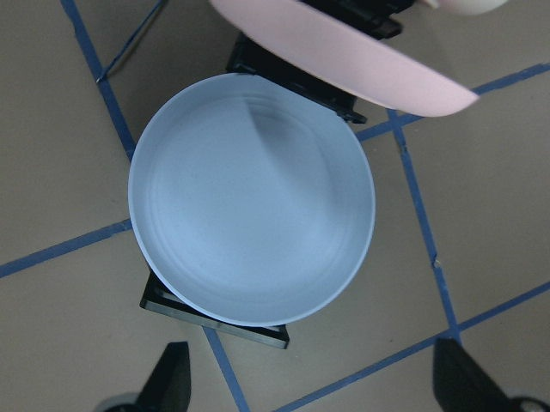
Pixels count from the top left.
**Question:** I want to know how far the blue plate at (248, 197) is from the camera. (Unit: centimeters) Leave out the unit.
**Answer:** 34.5

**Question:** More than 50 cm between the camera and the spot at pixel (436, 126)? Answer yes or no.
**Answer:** No

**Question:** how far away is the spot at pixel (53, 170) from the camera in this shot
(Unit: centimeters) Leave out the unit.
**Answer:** 33.0

